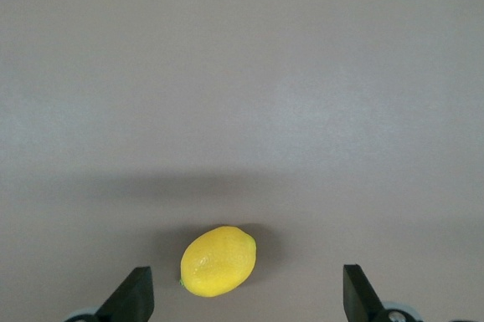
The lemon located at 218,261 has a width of 8.1cm.
